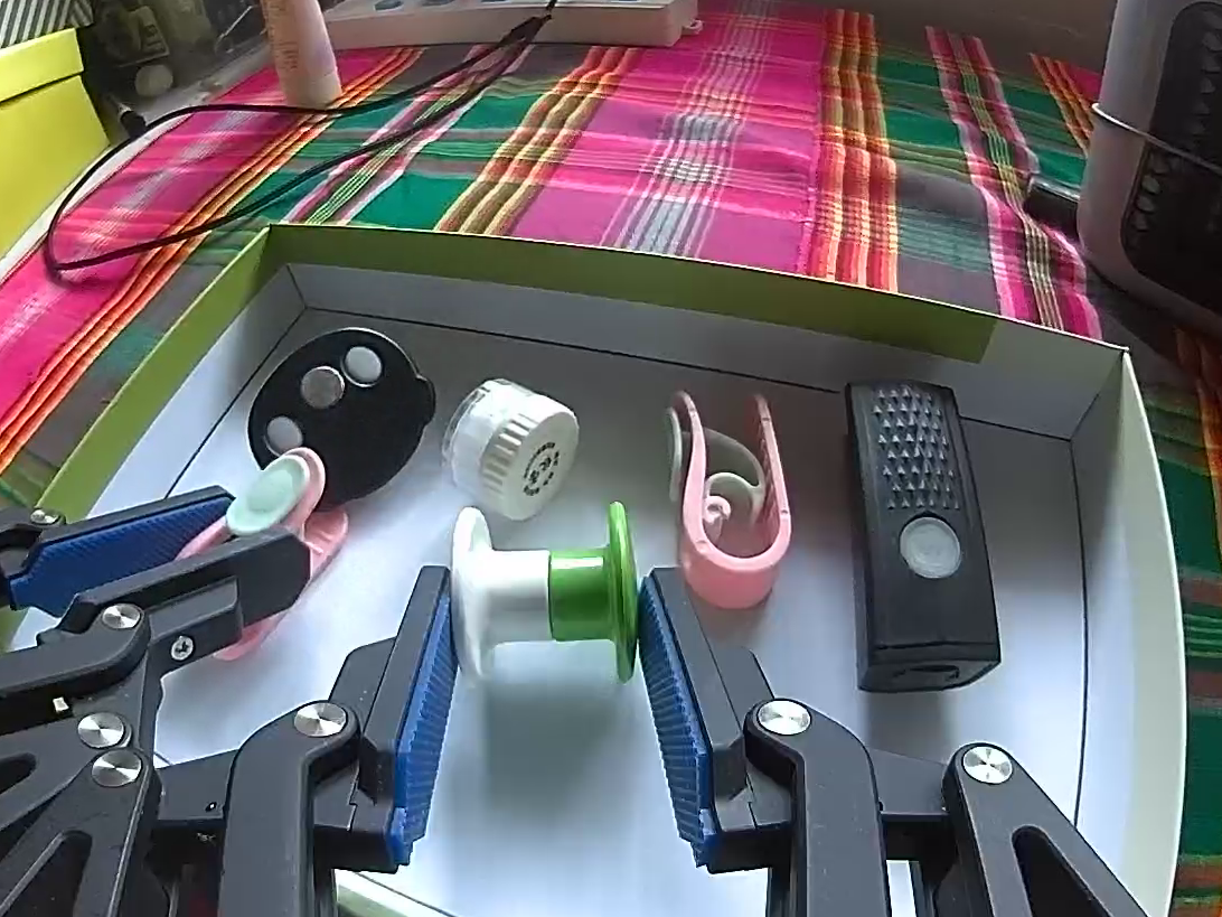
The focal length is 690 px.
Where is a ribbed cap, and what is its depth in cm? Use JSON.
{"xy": [515, 446], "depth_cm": 13.8}
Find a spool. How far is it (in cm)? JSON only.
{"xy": [548, 595], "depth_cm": 11.5}
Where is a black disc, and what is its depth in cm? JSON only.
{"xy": [341, 426], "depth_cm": 15.8}
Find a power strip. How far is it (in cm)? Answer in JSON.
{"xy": [515, 6], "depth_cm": 35.3}
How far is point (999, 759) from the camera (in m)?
0.06
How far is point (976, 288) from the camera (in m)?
0.19
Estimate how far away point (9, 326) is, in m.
0.26
